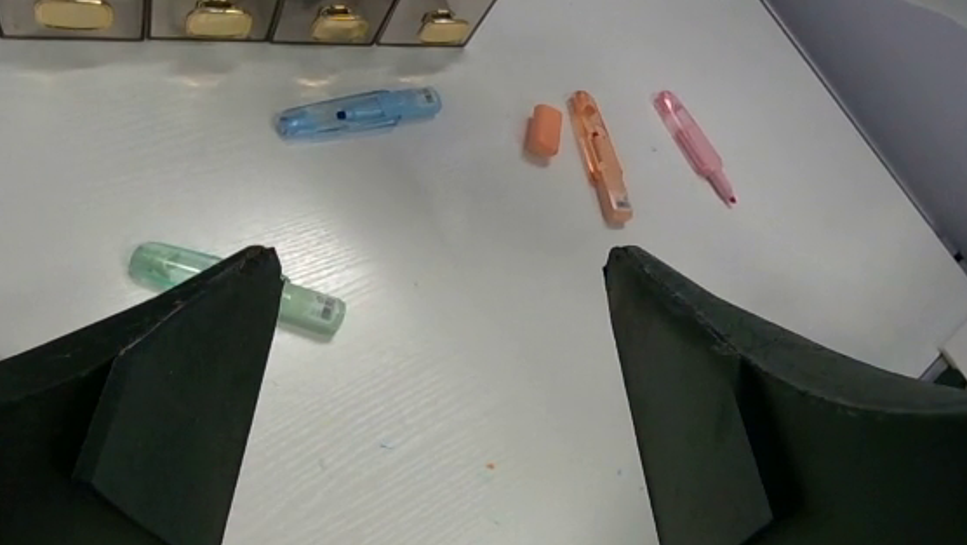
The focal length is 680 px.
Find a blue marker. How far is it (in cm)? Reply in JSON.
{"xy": [383, 108], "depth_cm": 47.0}
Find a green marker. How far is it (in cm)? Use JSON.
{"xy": [159, 269], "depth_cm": 36.3}
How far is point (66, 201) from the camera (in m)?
0.365
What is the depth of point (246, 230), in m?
0.400
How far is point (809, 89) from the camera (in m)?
0.741
